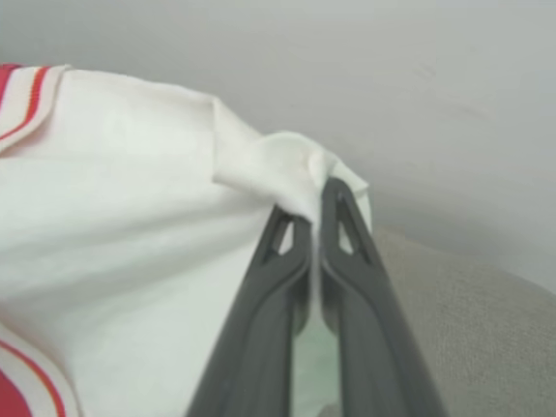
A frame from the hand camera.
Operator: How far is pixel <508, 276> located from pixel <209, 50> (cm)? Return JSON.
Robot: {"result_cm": 37}
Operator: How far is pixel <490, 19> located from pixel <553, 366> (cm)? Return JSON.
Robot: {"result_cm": 29}
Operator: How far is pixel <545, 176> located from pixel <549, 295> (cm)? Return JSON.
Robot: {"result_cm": 13}
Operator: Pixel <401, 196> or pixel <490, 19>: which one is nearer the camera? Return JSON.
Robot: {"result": "pixel <490, 19>"}
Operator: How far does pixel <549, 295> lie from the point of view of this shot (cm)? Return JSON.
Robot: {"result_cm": 43}
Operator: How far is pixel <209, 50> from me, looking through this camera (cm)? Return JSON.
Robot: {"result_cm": 47}
